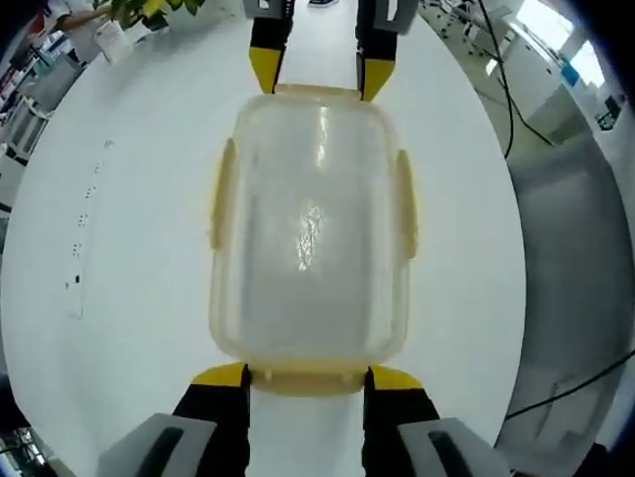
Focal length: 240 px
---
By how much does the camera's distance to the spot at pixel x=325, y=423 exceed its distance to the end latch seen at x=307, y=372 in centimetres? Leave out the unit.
6.0
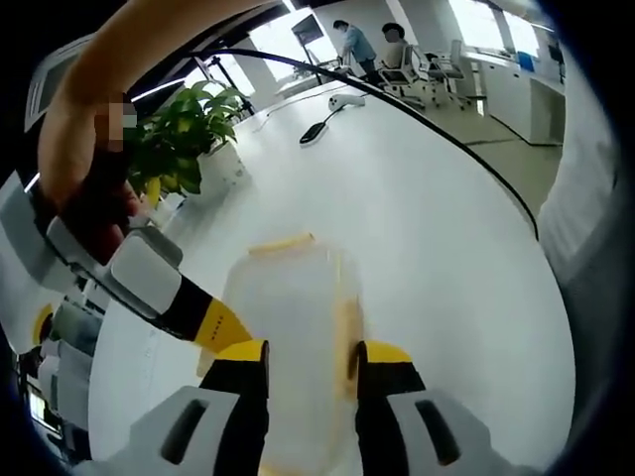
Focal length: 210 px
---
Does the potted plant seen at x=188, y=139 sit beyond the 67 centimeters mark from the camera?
no
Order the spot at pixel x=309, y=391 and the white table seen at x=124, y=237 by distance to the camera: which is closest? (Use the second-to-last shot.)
spot at pixel x=309, y=391
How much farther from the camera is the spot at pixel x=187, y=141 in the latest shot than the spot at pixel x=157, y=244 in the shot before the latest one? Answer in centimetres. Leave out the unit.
14.9
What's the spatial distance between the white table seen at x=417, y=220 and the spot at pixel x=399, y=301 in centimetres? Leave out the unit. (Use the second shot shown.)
10.2
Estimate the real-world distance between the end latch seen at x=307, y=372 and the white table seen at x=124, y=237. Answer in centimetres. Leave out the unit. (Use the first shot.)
24.4
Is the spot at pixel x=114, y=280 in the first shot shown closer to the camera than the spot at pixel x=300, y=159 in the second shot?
yes
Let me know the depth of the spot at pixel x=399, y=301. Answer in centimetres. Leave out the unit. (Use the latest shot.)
17.7
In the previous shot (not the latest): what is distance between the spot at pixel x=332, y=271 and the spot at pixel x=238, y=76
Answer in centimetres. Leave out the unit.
29.7
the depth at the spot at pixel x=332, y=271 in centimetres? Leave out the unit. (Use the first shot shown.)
17.3
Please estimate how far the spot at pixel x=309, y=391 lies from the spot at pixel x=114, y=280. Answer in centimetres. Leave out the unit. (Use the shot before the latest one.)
24.1
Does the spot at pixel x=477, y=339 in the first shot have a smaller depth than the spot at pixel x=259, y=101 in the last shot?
yes
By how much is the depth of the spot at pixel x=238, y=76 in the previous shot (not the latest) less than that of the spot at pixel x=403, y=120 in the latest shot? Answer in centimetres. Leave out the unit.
12.6
